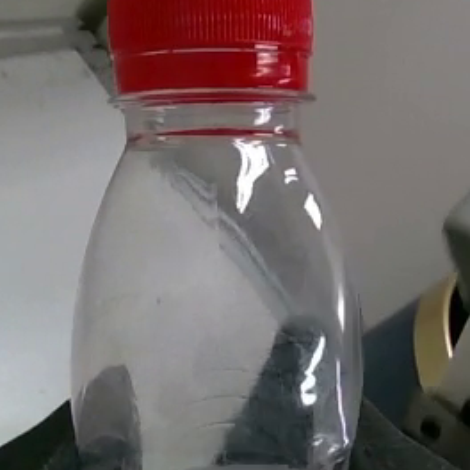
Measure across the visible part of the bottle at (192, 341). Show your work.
Actual size ≈ 4.3 cm
Edges: (73, 341), (360, 341)
Size in pixels = 360 - 73 = 287 px
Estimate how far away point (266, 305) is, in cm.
9.6
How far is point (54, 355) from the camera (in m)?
0.576
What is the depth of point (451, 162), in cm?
70.5
